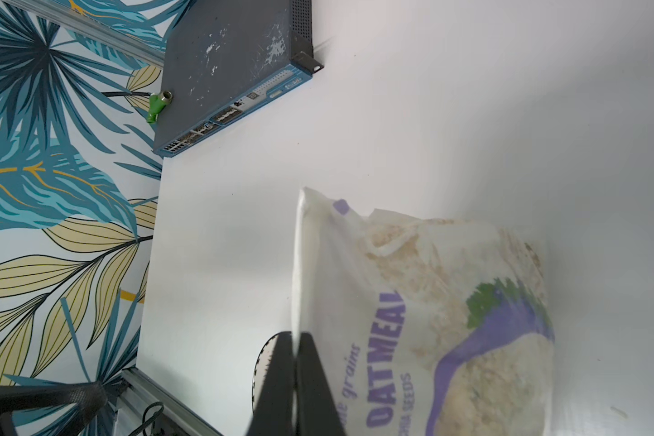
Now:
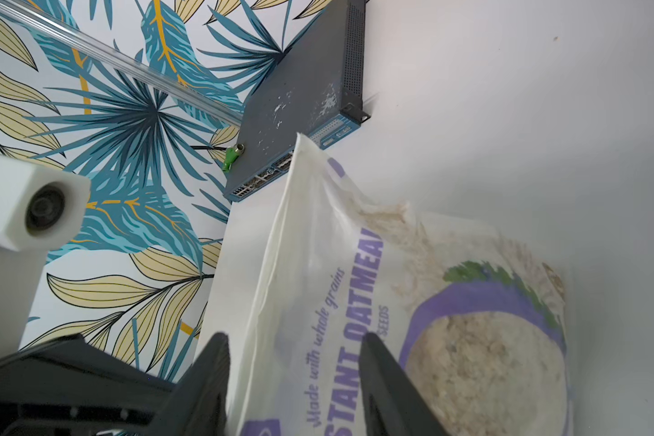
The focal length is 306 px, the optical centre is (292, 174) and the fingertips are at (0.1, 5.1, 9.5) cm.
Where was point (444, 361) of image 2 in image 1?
[469, 413]
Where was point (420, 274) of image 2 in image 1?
[444, 330]
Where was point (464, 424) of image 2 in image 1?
out of view
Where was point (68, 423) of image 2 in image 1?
out of view
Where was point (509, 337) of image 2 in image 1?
[522, 361]
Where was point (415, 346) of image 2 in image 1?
[442, 410]
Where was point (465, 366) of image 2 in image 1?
[488, 410]
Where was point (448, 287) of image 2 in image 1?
[472, 333]
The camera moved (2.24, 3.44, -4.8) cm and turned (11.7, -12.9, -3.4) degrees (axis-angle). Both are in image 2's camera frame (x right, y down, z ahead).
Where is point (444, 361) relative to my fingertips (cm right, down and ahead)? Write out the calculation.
Match in image 1: (469, 413)
Lens distortion: small
With the camera's turn undone = (469, 413) rotated by (-11.7, 12.9, 3.4) degrees = (618, 626)
Shift in y = 626 - 361 = 265 px
Pixels from centre = 626 - 174 = 452 px
Depth = (focal length * move down - pixels from centre * move ahead) / shift = (306 * 3.44 - 452 * (-4.8)) / 265 = (1052.64 - (-2169.6)) / 265 = 3222.24 / 265 = 12.2 cm
Right of the camera ~ 6.1 cm
Down from the camera ~ 7.0 cm
Offset = (right, down, depth) - fingertips = (6.1, 7.0, 12.2) - (0.1, 5.1, 9.5) = (6.0, 1.9, 2.7) cm
Is that point where the fingertips would close? no
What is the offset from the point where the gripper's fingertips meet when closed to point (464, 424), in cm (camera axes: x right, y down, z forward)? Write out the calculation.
Match in image 1: out of view, so can't triangulate
Depth ~ 12.7 cm
Right of the camera ~ 7.2 cm
Down from the camera ~ 9.7 cm
Offset = (right, down, depth) - fingertips = (7.2, 9.7, 12.7) - (0.1, 5.1, 9.5) = (7.1, 4.6, 3.2) cm
Is that point where the fingertips would close? no
